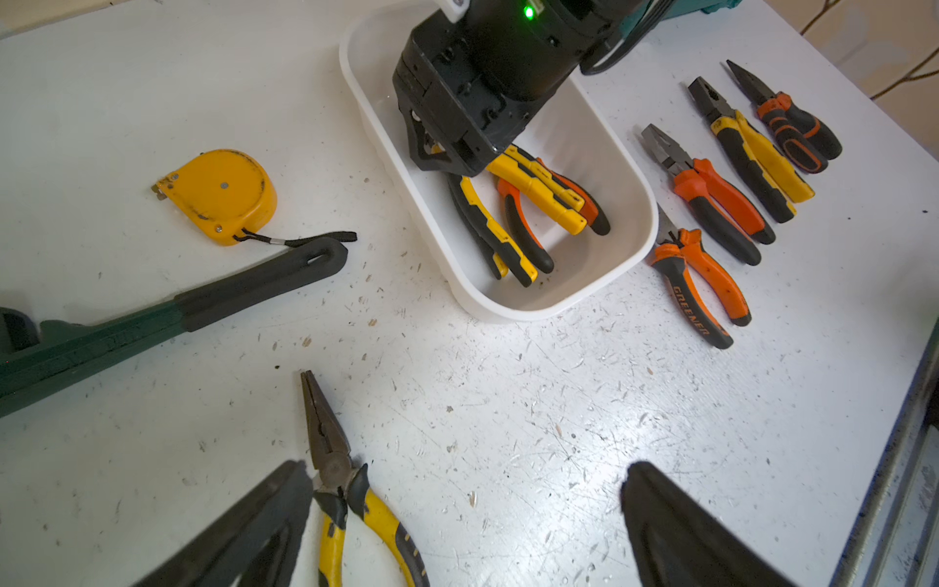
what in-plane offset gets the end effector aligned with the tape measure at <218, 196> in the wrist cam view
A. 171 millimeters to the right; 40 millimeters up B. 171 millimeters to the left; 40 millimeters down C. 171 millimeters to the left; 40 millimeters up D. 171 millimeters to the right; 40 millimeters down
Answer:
C. 171 millimeters to the left; 40 millimeters up
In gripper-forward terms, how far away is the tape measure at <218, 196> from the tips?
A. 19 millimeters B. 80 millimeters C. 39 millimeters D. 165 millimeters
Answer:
D. 165 millimeters
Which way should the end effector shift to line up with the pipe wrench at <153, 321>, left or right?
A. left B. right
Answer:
A. left
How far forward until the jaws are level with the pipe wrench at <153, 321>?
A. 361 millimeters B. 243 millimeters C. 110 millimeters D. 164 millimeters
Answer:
C. 110 millimeters
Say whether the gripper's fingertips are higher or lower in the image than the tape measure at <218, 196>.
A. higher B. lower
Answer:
B. lower
